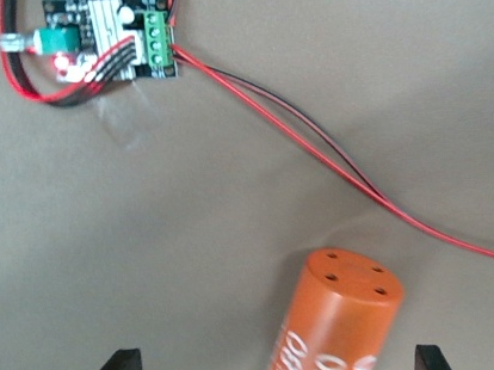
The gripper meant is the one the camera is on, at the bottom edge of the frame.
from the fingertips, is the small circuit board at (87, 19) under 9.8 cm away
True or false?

false

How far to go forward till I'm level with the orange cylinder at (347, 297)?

~0.025 m

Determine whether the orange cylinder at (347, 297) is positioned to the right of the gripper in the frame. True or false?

true

